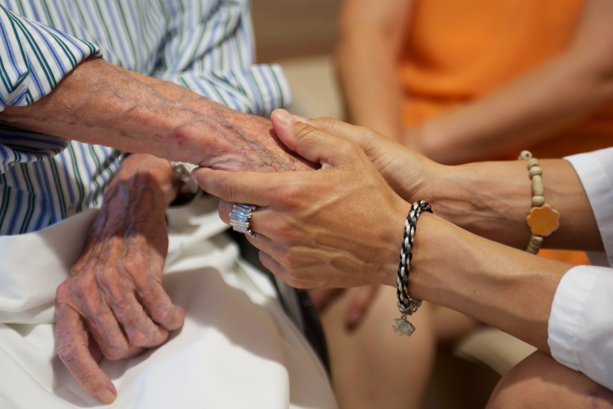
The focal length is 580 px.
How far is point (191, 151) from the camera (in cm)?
40.8
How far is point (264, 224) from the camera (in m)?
0.387
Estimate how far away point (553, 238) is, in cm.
46.5
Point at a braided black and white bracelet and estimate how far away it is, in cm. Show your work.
Location: (403, 270)
Endpoints: (401, 334), (415, 201)
Size in pixels = √((415 - 401)² + (334 - 201)²) = 134 px
Actual size ≈ 9.0 cm
Distance from the camera = focal length · actual size / size in pixels = 580 · 9.0 / 134 = 39.0 cm
